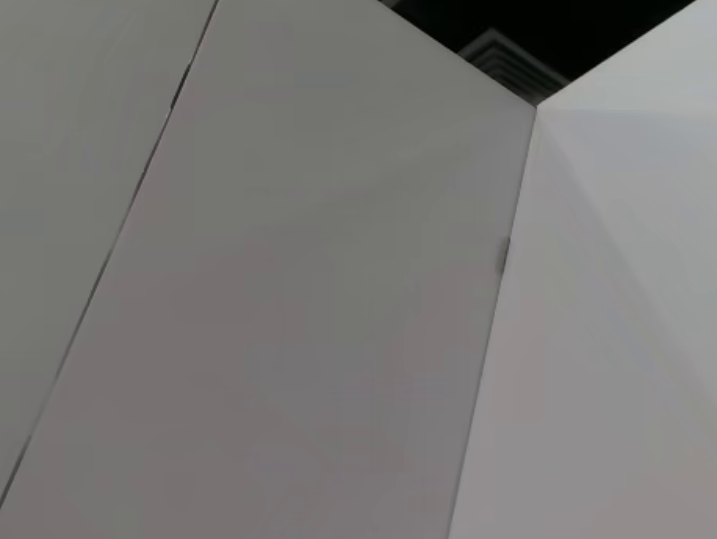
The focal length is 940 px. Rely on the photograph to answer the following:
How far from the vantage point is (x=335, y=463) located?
81.3 centimetres

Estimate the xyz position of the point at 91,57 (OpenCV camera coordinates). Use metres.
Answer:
(-0.214, -0.170, 0.759)

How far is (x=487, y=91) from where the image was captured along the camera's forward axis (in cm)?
100.9

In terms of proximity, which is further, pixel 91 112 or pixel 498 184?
pixel 498 184

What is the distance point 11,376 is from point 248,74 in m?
0.33

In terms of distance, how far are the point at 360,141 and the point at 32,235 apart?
12.83 inches

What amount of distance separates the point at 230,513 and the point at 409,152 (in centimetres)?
38.6

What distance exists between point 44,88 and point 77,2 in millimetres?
82

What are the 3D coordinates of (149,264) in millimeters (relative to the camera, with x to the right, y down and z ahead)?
(-166, -4, 753)

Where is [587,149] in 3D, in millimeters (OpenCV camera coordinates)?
(224, -117, 925)

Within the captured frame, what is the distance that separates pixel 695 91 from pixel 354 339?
14.33 inches

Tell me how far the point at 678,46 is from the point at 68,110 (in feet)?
1.76

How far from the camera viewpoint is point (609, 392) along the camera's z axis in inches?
30.28

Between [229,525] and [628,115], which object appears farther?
[628,115]

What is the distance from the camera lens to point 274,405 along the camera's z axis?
2.594ft

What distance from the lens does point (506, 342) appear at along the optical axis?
0.92 metres

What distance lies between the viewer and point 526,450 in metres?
0.83

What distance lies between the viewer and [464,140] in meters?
0.97

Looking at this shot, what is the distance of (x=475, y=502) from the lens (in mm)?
865

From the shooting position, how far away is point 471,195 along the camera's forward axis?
96.6 centimetres

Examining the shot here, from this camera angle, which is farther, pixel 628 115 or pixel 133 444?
pixel 628 115
